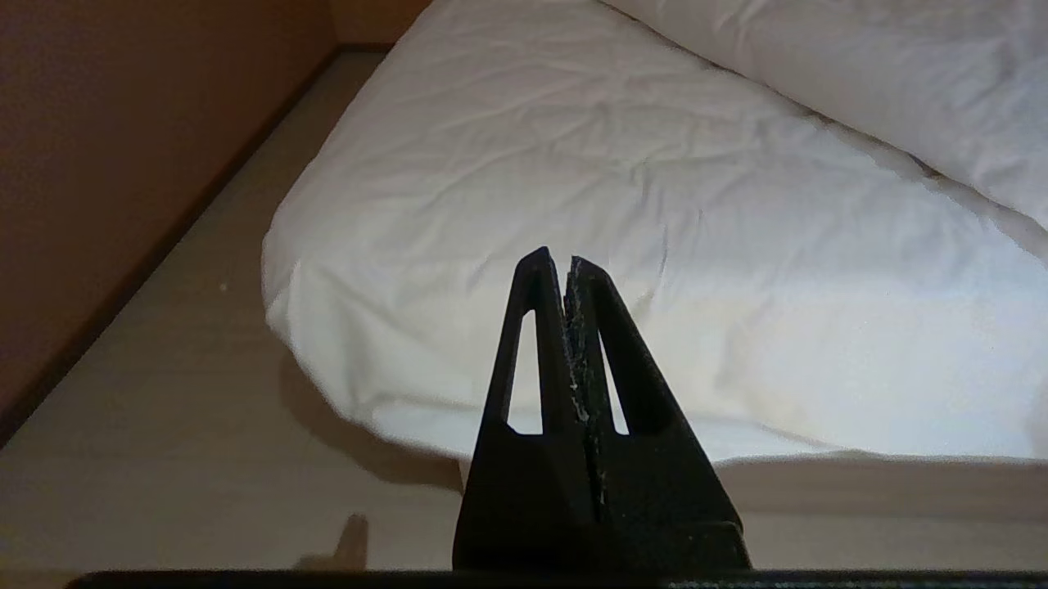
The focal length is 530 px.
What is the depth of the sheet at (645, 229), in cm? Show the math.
Real size ≈ 69.4 cm
Opposite edges: (272, 226), (1004, 233)
Size in the image = sqrt((1004 - 272)^2 + (233 - 226)^2) = 732 px
Depth = focal length * real size / size in the image = 530 * 69.4 / 732 = 50.2 cm
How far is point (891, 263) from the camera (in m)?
0.469
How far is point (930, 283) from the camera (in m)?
0.465
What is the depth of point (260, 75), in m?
1.723
